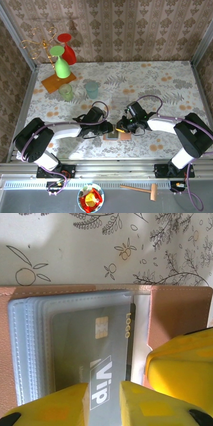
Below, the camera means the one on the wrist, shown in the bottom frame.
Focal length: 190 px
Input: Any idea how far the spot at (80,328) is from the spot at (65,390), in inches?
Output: About 1.1 in.
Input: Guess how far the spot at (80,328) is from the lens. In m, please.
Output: About 0.088 m.
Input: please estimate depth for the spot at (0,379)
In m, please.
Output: About 0.081 m.
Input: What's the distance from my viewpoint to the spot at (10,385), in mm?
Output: About 85 mm.
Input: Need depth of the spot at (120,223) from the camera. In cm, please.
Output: About 11.1 cm.
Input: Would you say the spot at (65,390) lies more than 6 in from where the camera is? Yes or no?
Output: No.
